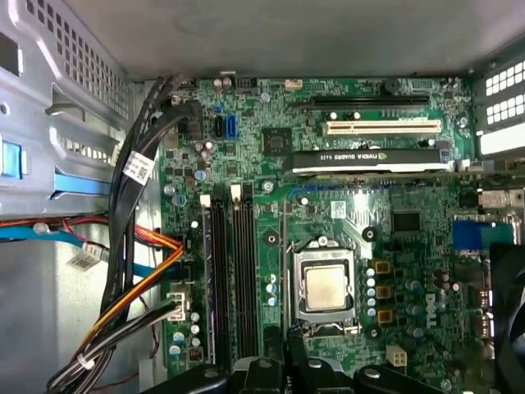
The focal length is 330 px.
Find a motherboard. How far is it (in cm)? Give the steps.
Location: (329, 203)
Edge pixels: (162, 230), (519, 236)
Span in pixels = √((519 - 162)² + (236 - 230)²) = 357 px
Real span ≈ 24.8 cm
Depth = focal length × real span / span in pixels = 330 × 24.8 / 357 = 22.9 cm
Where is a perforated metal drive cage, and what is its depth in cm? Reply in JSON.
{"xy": [70, 98], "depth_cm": 15.0}
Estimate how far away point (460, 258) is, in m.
0.249
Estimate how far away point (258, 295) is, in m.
0.240
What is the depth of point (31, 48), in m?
0.122
